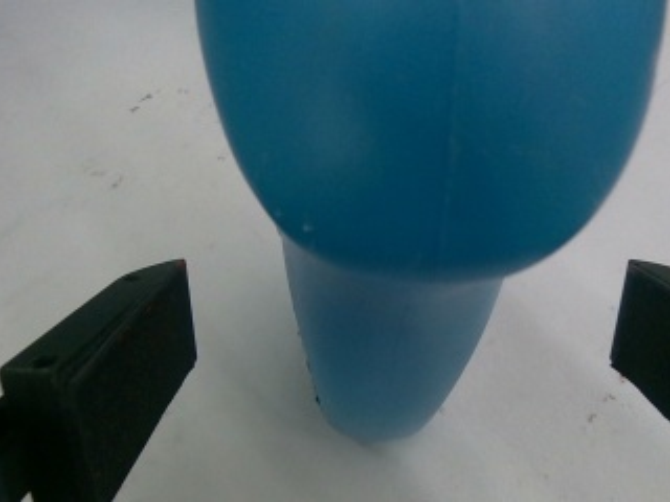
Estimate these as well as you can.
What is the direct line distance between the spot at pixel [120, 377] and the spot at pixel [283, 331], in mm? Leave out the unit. 121
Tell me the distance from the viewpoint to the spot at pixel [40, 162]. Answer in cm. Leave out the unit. 24.3
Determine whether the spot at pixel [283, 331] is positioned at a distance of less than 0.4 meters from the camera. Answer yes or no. Yes.
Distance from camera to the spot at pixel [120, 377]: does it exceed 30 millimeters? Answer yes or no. Yes.
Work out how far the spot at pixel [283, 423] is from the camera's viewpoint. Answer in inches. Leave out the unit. 6.8
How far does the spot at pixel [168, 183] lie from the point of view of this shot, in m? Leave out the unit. 0.233
